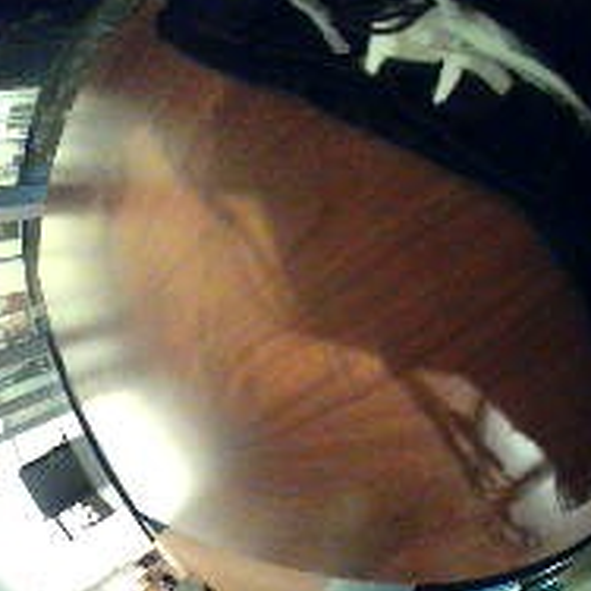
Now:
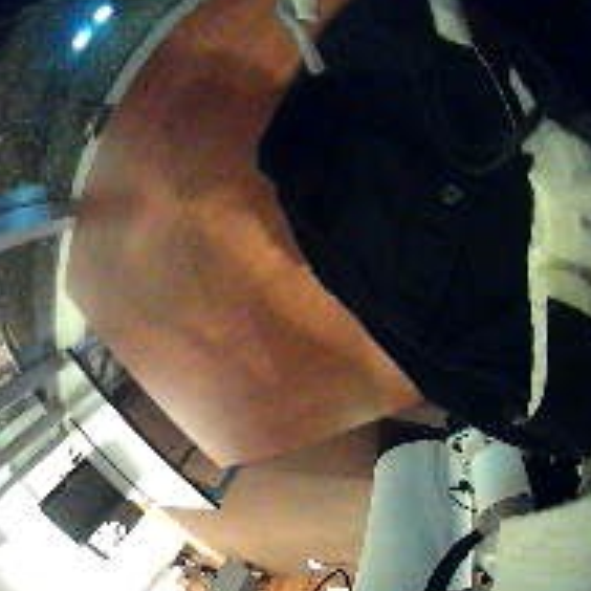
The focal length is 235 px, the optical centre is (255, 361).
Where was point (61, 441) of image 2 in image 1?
[57, 416]
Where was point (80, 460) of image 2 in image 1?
[64, 441]
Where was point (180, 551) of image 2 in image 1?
[147, 554]
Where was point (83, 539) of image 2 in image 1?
[52, 513]
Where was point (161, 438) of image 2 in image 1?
hidden
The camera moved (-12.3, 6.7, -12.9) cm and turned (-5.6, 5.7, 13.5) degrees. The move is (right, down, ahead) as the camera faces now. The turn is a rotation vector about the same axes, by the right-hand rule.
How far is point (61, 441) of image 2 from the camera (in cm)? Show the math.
Same point in image 1: (57, 416)
Lens distortion: too large to triangulate
Estimated depth ≈ 331.9 cm
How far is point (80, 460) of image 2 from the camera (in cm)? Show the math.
Same point in image 1: (64, 441)
Lens distortion: too large to triangulate
Estimated depth ≈ 340.7 cm
